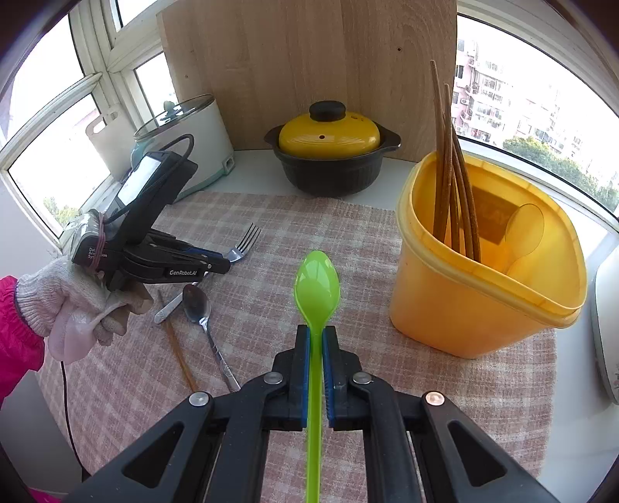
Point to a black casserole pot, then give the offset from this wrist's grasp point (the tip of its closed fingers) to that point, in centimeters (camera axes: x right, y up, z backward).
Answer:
(331, 170), offset (2.3, 15.8, -14.6)

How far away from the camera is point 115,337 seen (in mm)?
246

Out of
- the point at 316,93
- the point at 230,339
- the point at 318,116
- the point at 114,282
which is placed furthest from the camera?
the point at 316,93

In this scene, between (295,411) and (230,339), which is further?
(230,339)

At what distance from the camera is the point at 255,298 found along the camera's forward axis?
0.850 feet

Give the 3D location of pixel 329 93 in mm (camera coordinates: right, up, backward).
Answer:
(30, 297, -321)

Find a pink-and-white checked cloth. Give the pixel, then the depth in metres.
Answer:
[271,217], 0.326 metres

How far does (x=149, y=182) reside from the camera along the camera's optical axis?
14.1 centimetres

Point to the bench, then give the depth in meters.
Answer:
(252, 174), 0.399 meters

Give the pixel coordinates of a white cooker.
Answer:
(194, 143)

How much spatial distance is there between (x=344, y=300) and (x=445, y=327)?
11.4cm

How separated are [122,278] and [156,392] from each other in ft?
0.47

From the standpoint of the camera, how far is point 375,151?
26.5cm

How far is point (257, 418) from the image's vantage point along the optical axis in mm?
60

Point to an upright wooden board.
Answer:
[302,58]

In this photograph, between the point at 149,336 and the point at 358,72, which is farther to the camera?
the point at 358,72

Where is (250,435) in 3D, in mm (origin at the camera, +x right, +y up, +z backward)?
(-17, -47, -53)

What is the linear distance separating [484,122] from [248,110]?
19.28 inches

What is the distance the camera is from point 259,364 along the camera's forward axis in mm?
219

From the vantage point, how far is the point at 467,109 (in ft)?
1.07

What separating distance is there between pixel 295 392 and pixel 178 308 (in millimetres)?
247

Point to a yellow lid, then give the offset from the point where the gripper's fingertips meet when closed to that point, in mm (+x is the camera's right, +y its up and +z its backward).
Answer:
(329, 134), offset (21, 207, -136)

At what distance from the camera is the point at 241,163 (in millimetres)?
433
